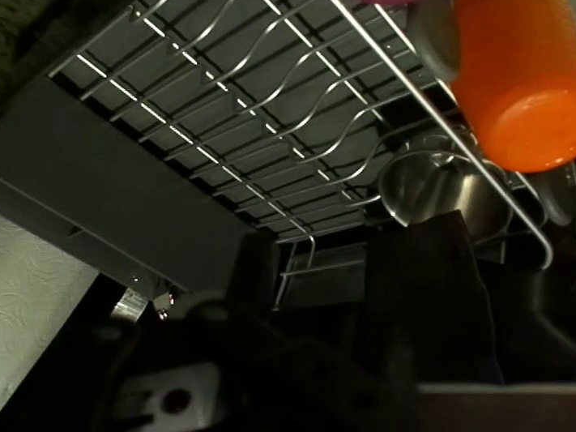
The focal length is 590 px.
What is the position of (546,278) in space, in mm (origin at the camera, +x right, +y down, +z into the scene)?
(181, 44, 411)

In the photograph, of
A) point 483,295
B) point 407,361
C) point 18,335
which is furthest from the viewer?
point 18,335

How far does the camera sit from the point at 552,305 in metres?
0.412

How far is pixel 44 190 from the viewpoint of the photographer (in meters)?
0.467

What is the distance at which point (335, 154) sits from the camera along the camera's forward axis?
49.7 cm

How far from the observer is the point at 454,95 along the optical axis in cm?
30.5

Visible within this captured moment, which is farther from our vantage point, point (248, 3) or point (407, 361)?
point (407, 361)

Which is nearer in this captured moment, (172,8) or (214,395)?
(214,395)

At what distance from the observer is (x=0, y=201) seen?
478 millimetres

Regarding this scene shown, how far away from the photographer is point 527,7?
27.7cm

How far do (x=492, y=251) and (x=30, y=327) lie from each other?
0.455 metres

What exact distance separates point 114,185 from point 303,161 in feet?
0.533

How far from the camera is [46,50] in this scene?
21.39 inches

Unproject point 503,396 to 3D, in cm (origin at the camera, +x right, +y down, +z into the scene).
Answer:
(3.4, 2.9, 9.4)

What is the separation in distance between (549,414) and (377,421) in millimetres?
30

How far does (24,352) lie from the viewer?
61.4cm

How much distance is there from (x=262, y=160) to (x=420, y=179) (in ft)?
0.525
